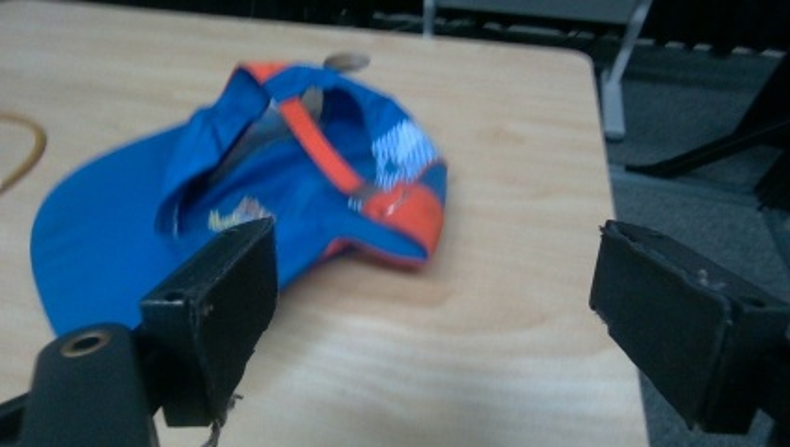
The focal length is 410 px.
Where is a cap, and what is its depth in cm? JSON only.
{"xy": [252, 187], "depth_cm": 27.2}
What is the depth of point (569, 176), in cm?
29.4
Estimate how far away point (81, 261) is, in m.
0.23
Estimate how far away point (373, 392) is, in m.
0.19
